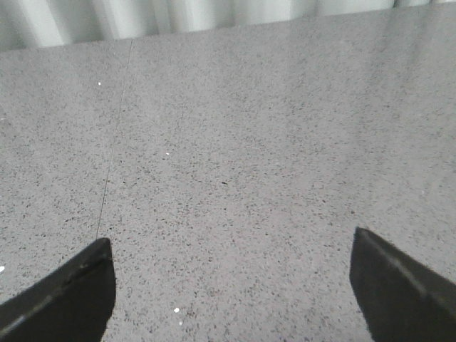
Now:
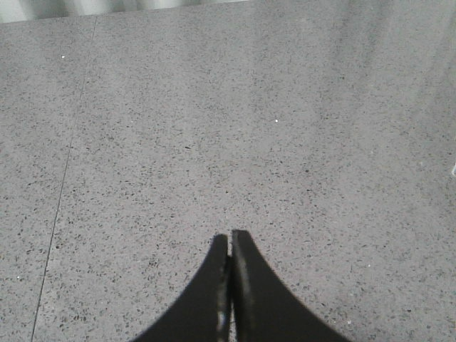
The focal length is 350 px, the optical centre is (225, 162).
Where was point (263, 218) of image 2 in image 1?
[306, 266]
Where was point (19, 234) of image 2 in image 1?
hidden
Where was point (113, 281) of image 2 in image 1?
[150, 331]
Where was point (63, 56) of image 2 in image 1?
[99, 83]
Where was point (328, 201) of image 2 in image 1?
hidden
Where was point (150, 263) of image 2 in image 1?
[188, 313]
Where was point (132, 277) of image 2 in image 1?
[170, 328]
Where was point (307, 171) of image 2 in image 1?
[353, 212]
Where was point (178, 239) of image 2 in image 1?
[216, 286]
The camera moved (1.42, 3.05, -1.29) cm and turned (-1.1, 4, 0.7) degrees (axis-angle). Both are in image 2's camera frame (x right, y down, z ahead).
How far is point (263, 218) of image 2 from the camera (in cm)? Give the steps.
Same point in image 1: (306, 266)
Lens distortion: small
Corrected for the turn = (306, 266) rotated by (1.1, -4, -0.7) degrees = (281, 257)
Shift in y = 257 - 218 = 39 px
Pixels from centre = 257 - 162 = 95 px
Depth = (focal length × move down - pixels from centre × move ahead) / shift = (350 × 3.05 - 95 × (-1.29)) / 39 = (1067.5 - (-122.55)) / 39 = 1190.05 / 39 = 30.5 cm
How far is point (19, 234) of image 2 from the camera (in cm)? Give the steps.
Same point in image 1: hidden, so can't triangulate
Depth by eye ≈ 30.5 cm
